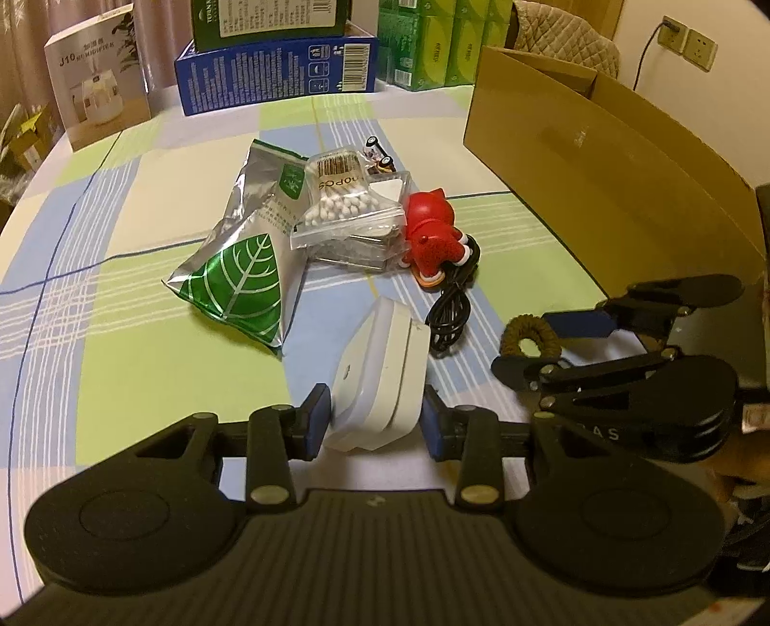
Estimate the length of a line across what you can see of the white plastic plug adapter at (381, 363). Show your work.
Physical size ≈ 6.5 cm
Edges: (368, 450), (391, 299)
Size in the image = √((391 − 368)² + (450 − 299)²) = 153 px
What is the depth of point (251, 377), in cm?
20.0
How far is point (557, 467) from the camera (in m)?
0.065
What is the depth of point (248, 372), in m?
0.202
